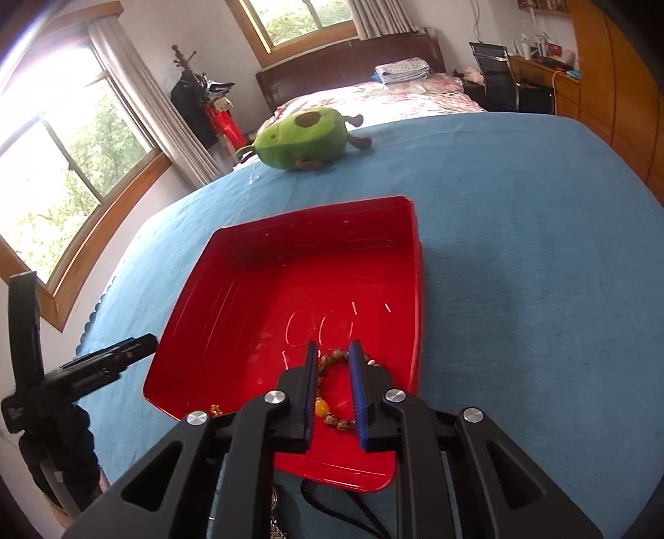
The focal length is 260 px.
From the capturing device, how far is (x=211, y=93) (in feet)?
5.011

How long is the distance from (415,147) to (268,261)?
311mm

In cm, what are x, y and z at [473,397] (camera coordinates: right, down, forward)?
(11.0, 8.9, 16.2)

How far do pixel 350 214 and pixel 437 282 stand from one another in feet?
0.358

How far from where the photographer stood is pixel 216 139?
1.910 meters

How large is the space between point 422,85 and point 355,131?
1691 mm

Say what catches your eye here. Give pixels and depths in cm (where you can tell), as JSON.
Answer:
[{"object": "gold pendant", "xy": [216, 409]}, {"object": "watch", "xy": [276, 527]}, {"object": "wooden bead bracelet", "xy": [330, 417]}, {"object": "green avocado plush", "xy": [303, 139], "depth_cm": 39.7}, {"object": "black cord", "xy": [325, 510]}, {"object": "red tray", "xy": [417, 290], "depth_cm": 16.1}]

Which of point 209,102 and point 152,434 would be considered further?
point 209,102

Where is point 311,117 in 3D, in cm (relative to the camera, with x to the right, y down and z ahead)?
(-3.7, -30.7, 39.8)

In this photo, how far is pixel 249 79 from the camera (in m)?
1.914

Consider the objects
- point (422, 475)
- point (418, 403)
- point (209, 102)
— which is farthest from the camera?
point (209, 102)

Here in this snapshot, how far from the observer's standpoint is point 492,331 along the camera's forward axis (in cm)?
18.5

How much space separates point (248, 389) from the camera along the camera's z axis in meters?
0.234

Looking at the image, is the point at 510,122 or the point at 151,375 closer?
the point at 151,375

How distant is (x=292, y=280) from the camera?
0.301 metres

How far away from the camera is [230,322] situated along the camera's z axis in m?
0.297

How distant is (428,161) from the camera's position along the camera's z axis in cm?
34.6

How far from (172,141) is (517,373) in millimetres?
2172
